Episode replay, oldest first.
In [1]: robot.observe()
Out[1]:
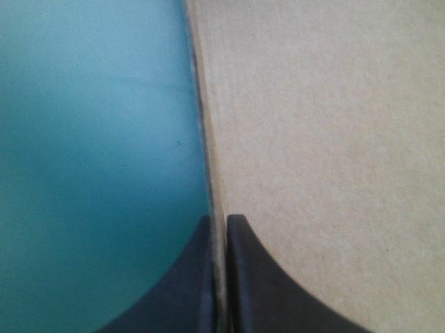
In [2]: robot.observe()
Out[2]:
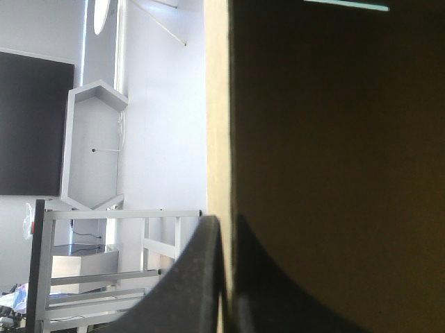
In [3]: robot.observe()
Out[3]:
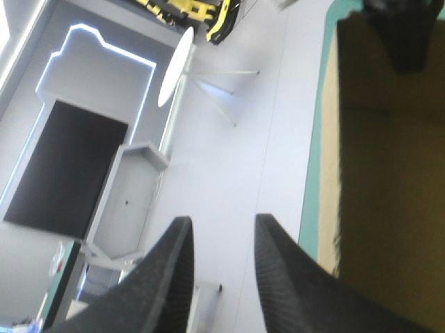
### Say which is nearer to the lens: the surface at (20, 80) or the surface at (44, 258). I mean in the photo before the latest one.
surface at (44, 258)

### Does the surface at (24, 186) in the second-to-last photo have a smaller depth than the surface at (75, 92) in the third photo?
Yes

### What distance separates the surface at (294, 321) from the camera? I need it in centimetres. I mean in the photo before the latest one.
6.0

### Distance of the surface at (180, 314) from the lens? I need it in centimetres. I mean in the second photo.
6.4

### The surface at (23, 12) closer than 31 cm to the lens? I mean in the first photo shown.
Yes

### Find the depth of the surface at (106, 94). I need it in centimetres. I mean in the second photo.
531.2

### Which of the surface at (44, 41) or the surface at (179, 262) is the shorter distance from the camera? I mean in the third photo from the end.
surface at (179, 262)

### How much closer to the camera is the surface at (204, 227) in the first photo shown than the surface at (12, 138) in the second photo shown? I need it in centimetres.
486.4

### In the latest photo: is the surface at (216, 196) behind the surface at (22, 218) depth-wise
No

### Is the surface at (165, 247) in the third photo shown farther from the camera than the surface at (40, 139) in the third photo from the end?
No

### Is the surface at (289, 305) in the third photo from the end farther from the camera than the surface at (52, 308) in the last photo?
No

